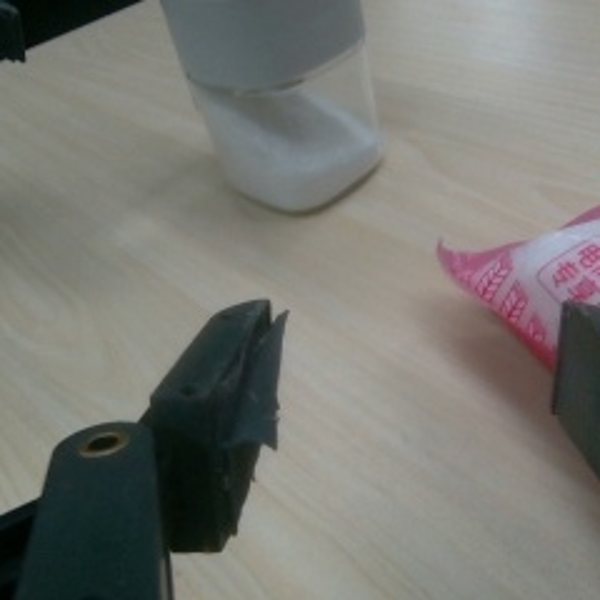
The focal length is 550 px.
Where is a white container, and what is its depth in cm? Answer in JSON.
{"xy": [271, 53], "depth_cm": 21.3}
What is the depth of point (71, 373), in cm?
22.0
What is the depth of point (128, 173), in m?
0.326
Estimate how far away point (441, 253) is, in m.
0.196
